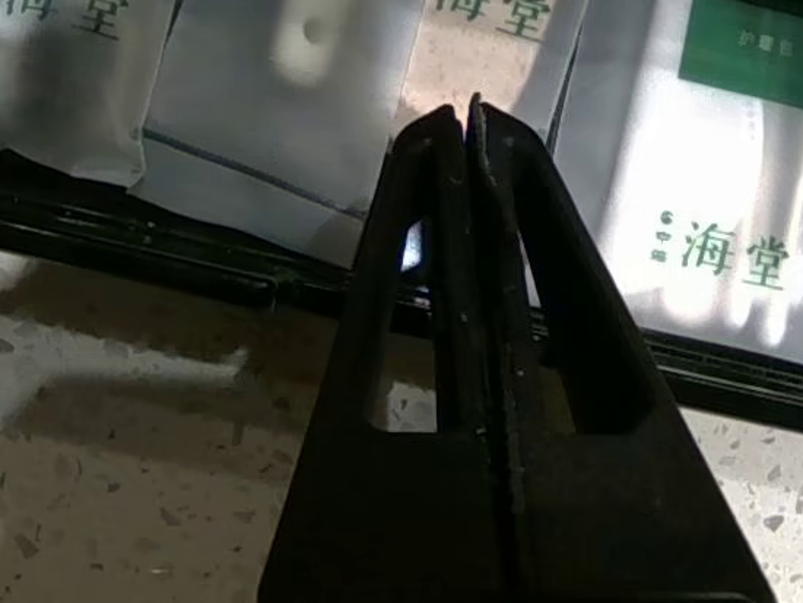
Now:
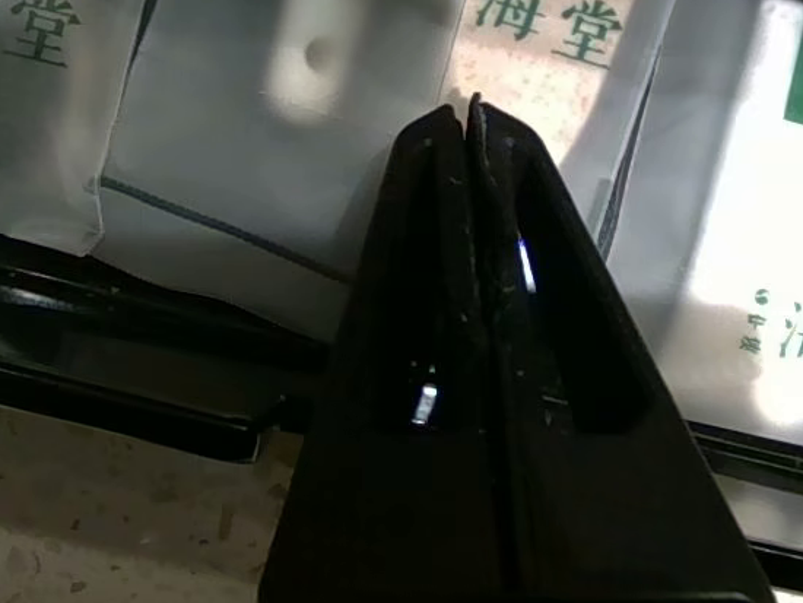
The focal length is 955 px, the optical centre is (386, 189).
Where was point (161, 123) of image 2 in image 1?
[190, 85]
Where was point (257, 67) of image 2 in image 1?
[266, 40]
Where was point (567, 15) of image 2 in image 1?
[507, 1]
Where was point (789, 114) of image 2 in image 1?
[682, 74]
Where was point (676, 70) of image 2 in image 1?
[594, 43]
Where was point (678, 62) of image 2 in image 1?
[595, 37]
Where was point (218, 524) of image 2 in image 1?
[232, 432]
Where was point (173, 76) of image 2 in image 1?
[199, 49]
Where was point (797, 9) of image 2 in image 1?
out of view
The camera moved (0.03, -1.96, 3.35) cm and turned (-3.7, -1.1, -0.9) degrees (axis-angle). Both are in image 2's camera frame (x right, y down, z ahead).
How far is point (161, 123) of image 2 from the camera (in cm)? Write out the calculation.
Match in image 1: (190, 85)
Lens distortion: small
Corrected for the turn = (190, 85) rotated by (3.7, 1.1, 0.9) degrees = (209, 20)
Parallax in y = 20 - 123 = -103 px
Pixels from centre = 20 - 189 = -169 px
Depth = (focal length * move down - pixels from centre * move ahead) / parallax = (955 * (-1.96) - (-169) * 3.35) / (-103) = (-1871.8 - (-566.15)) / (-103) = -1305.65 / (-103) = 12.7 cm
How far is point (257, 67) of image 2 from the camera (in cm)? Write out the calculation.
Match in image 1: (266, 40)
Lens distortion: small
Corrected for the turn = (266, 40) rotated by (3.7, 1.1, 0.9) degrees = (286, -25)
Parallax in y = -25 - 67 = -92 px
Pixels from centre = -25 - 189 = -214 px
Depth = (focal length * move down - pixels from centre * move ahead) / parallax = (955 * (-1.96) - (-214) * 3.35) / (-92) = (-1871.8 - (-716.9)) / (-92) = -1154.9 / (-92) = 12.6 cm
